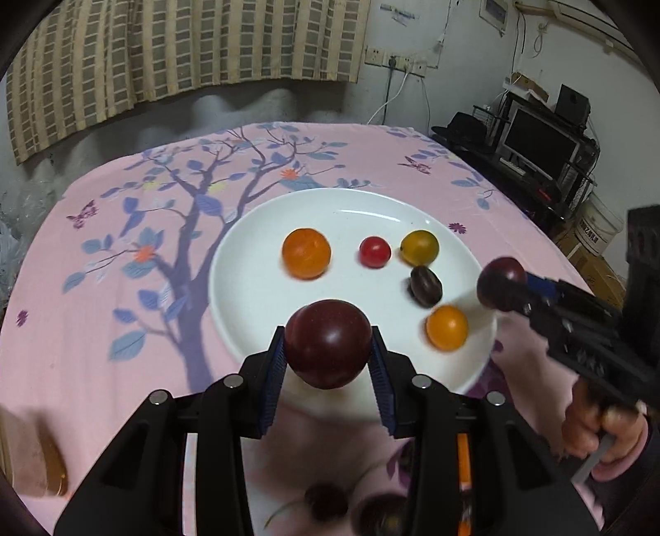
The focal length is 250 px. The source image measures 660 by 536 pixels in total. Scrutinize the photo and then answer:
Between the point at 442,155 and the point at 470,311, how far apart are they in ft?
1.428

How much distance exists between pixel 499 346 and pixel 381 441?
0.151m

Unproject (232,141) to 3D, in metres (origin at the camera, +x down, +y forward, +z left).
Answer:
(-0.251, 0.421, 0.182)

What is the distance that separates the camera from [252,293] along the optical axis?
0.680 ft

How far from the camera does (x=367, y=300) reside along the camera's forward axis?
0.726 feet

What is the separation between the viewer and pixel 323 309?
0.340ft

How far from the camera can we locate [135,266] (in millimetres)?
216

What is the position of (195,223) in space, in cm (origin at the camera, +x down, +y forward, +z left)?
(-5.7, 26.6, 15.4)

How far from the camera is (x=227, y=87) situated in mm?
680

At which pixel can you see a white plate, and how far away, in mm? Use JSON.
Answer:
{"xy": [231, 264], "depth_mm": 207}

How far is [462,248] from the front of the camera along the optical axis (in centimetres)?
25.0

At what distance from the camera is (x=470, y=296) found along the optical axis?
22.2cm

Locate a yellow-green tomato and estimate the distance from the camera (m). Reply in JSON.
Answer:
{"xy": [420, 248], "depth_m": 0.236}

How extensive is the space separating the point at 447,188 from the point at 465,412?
421 millimetres

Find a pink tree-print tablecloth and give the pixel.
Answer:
(103, 289)

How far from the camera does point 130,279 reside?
20.5cm

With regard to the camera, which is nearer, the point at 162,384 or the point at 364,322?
the point at 364,322

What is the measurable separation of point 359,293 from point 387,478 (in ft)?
0.514

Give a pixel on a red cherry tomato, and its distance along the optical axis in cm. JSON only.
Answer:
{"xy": [374, 252], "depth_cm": 23.4}

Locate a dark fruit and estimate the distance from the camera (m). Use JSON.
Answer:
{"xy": [426, 285], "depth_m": 0.207}

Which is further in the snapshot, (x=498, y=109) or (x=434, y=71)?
(x=498, y=109)

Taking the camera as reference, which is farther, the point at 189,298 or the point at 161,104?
the point at 161,104
